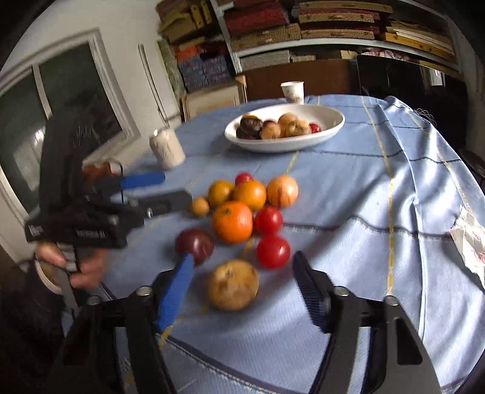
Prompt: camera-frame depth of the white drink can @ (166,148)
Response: 36.2 cm

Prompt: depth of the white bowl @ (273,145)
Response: 28.2 cm

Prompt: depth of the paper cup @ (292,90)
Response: 47.0 cm

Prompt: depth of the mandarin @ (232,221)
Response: 17.8 cm

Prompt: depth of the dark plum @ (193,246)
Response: 16.8 cm

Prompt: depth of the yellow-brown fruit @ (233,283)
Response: 12.7 cm

